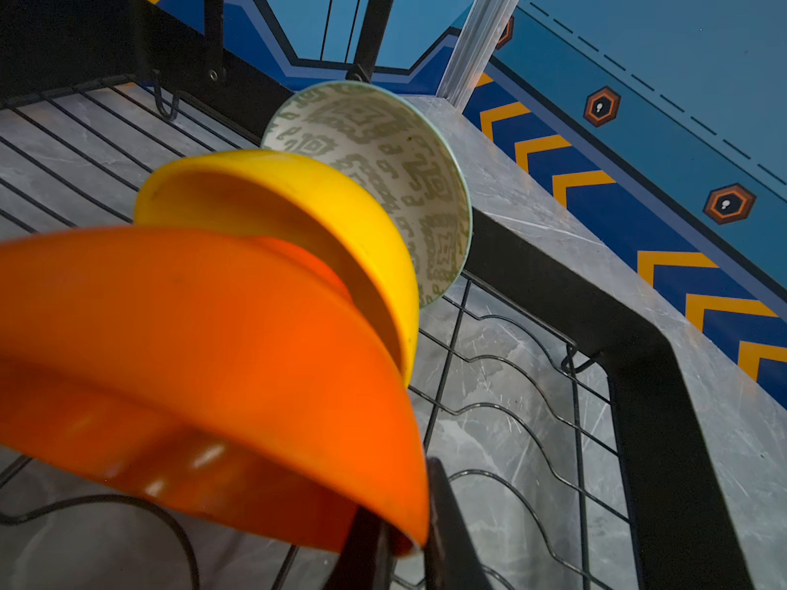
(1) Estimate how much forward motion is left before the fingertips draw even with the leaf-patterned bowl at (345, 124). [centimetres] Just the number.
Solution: 12.7
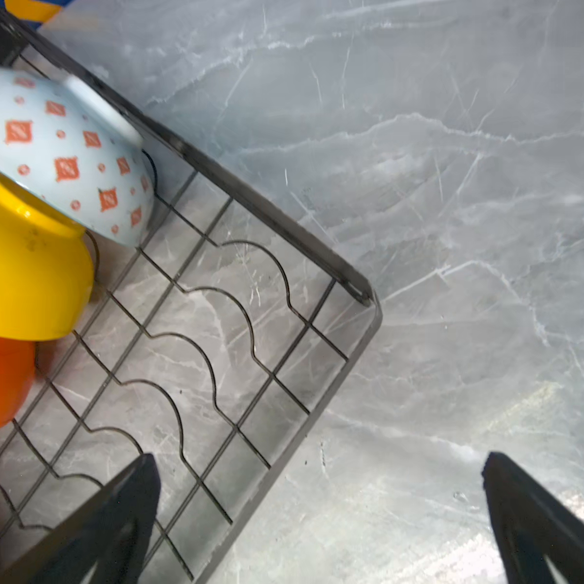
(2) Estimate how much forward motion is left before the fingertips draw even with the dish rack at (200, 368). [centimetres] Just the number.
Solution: 11.9
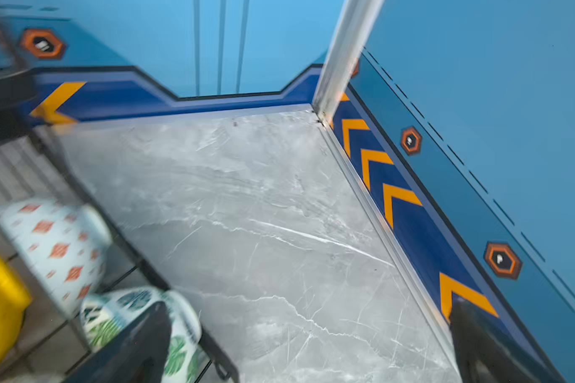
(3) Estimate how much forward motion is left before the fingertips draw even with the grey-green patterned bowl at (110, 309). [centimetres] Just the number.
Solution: 7.3
